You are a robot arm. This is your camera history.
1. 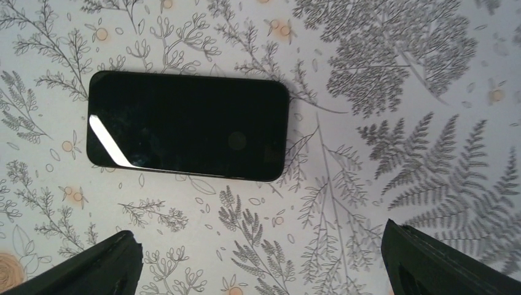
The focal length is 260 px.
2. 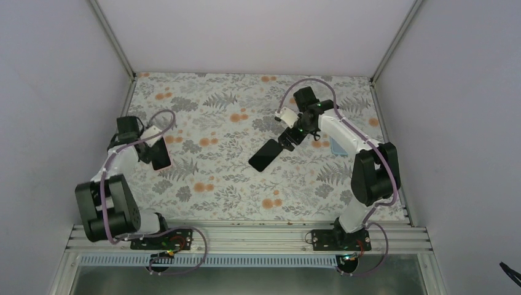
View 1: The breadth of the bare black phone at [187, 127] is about 7.0 centimeters.
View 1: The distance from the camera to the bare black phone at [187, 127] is 18.9 centimeters.
